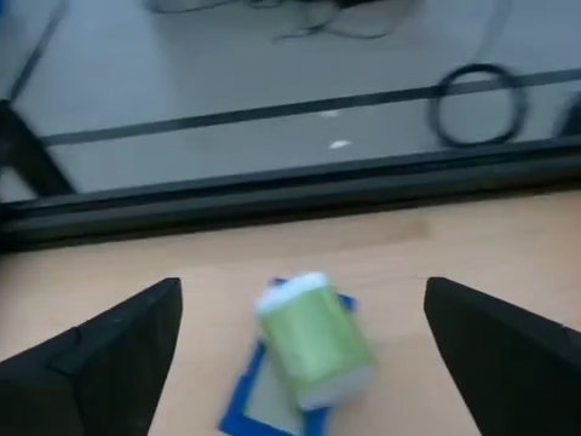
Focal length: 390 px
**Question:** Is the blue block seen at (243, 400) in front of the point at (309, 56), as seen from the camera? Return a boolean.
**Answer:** True

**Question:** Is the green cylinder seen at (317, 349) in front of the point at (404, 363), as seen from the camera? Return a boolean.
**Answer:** True

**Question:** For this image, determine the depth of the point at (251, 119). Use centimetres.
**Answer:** 151.1

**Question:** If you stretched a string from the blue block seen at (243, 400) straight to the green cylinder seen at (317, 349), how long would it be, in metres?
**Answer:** 0.043

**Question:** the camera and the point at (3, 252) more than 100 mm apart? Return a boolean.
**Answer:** True

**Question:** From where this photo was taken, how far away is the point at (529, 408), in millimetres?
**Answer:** 73

